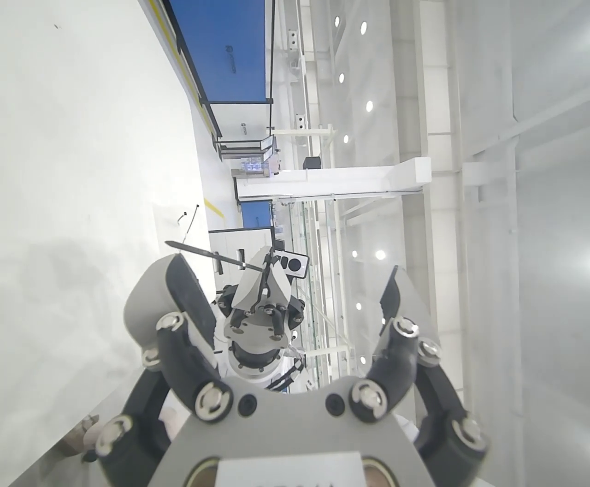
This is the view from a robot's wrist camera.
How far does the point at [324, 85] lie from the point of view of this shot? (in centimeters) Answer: Its depth is about 542.9 centimeters.
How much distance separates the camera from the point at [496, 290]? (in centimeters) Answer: That's 301.1 centimeters.
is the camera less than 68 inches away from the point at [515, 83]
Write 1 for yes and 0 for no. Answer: 0
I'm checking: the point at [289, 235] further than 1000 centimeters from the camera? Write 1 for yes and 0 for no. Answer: 0
